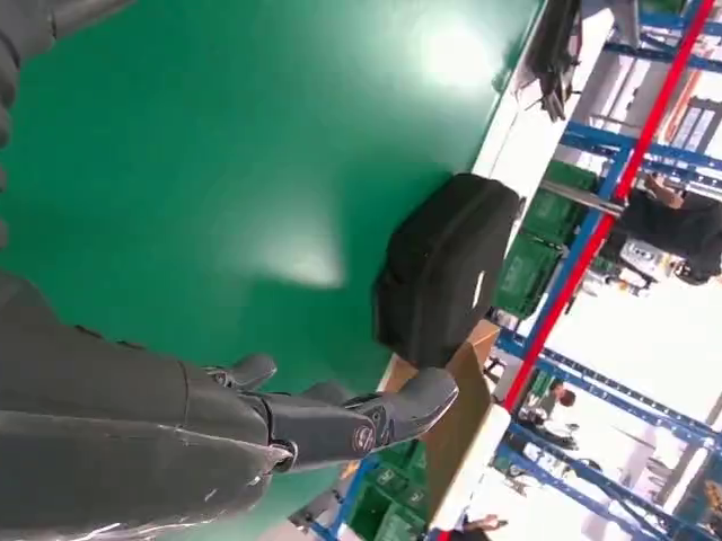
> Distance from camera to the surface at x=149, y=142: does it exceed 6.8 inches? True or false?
True.
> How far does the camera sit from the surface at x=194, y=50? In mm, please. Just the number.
286
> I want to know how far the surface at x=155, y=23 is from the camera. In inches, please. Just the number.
10.2
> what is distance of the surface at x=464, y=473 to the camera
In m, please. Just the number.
0.680
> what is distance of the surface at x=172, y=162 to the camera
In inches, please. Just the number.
12.0
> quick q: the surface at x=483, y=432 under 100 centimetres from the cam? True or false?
True.
